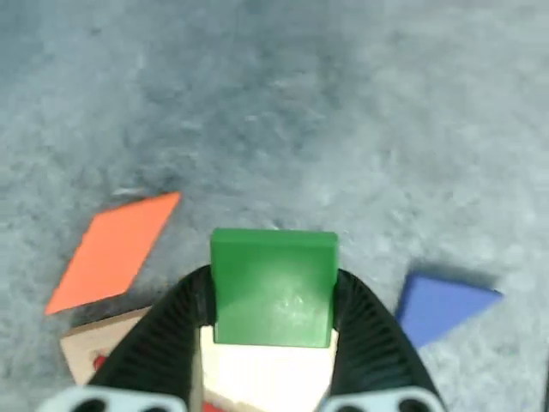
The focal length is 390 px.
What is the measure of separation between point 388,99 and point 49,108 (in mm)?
141

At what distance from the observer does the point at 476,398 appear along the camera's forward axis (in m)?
0.203

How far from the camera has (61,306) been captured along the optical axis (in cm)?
16.3

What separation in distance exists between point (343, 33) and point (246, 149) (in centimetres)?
6.3

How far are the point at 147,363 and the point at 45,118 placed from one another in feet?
0.402

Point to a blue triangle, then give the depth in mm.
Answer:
[441,304], 182 mm

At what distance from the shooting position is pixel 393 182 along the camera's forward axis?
17.8 centimetres

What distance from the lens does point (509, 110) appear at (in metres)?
0.178

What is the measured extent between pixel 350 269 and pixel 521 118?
10.5cm

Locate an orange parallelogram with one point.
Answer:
[112, 251]

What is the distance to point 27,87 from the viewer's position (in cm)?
15.4

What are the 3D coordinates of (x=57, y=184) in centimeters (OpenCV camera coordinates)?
(-9.4, -0.9, 16.2)

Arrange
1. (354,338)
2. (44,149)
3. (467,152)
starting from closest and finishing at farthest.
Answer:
(354,338), (44,149), (467,152)

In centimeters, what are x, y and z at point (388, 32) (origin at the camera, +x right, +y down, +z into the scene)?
(4.4, -7.4, 16.6)

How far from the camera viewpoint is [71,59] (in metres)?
0.154

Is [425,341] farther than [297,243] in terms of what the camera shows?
Yes

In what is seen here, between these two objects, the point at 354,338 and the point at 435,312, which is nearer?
the point at 354,338

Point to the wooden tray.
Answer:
(84,350)

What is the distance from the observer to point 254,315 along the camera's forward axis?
0.388 feet

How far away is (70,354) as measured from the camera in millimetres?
166
